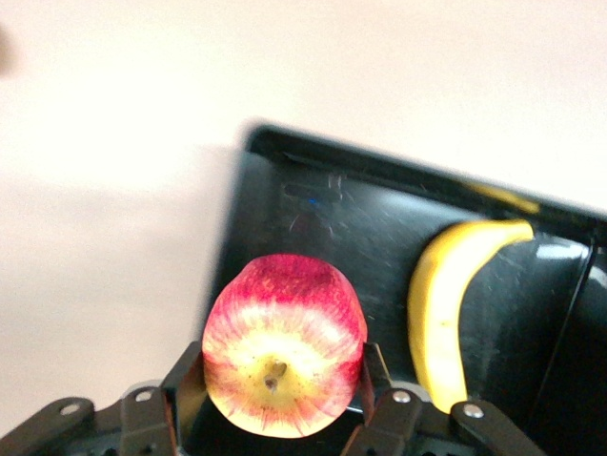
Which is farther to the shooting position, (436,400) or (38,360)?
(38,360)

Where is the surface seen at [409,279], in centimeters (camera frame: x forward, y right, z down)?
(34.0, 9.8, 4.7)

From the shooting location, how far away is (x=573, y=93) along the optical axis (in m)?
0.318

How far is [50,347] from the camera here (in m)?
0.364

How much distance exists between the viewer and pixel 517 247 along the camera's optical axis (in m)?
0.334

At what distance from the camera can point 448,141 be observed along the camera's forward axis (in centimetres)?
32.6

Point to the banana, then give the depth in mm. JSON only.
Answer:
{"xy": [446, 304], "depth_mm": 301}

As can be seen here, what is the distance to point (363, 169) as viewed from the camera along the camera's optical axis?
306 mm

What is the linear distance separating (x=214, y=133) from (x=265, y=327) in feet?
0.793

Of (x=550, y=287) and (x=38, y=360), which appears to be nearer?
(x=550, y=287)

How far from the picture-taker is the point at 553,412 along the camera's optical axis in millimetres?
332

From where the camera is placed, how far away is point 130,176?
0.342m

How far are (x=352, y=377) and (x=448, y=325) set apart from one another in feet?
0.632

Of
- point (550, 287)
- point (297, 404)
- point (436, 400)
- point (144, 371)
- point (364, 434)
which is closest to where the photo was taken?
point (364, 434)

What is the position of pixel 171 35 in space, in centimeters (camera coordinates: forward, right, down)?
(32.5, -11.7, -16.9)

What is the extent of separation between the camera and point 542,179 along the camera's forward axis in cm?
32.7

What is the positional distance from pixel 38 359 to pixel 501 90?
50.7cm

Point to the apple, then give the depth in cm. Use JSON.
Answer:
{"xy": [284, 342], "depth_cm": 13.6}

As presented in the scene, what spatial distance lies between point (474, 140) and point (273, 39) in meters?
0.198
